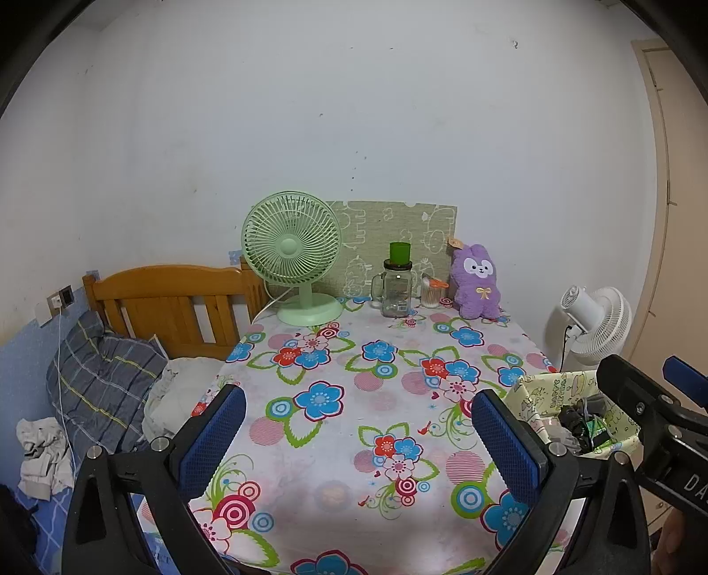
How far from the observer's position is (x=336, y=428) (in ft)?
1.226

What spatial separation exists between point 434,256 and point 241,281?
0.578 metres

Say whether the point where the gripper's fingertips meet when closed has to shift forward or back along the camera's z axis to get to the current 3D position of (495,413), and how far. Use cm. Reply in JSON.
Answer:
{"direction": "back", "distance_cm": 4.4}

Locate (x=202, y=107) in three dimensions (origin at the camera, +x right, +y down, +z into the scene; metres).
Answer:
(-0.472, -0.617, 0.559)

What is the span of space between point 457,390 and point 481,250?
460mm

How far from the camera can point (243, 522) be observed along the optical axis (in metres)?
0.224

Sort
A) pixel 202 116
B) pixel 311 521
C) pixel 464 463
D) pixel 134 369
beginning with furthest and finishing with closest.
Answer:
1. pixel 134 369
2. pixel 202 116
3. pixel 464 463
4. pixel 311 521

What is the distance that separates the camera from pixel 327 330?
63.7cm

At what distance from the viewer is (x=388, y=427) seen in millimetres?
375

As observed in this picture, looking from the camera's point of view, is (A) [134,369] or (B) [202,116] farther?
(A) [134,369]

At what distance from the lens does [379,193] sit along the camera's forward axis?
69.5 centimetres

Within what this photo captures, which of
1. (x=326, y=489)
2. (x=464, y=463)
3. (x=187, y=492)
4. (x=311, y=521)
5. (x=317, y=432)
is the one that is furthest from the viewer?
(x=317, y=432)

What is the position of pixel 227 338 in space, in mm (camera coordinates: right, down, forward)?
(-445, 101, 858)

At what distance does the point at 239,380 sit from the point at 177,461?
448mm

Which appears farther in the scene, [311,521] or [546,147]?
[546,147]

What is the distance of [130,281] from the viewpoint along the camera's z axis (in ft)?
2.514

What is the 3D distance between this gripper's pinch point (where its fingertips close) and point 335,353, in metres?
0.428

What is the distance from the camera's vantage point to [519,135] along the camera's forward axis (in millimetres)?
589

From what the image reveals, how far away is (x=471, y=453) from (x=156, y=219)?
3.463ft

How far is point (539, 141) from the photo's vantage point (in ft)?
1.931

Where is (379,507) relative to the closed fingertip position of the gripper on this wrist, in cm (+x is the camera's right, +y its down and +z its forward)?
(2.6, 19.7, 12.6)

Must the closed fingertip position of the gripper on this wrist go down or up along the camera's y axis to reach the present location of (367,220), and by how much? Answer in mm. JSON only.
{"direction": "up", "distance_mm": 281}

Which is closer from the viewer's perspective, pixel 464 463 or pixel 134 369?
pixel 464 463

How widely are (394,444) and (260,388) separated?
25.1 cm

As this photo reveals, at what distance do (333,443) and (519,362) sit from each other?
16.41 inches

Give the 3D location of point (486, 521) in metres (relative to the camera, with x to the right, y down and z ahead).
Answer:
(0.152, 0.248, 0.218)

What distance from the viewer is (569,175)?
24.45 inches
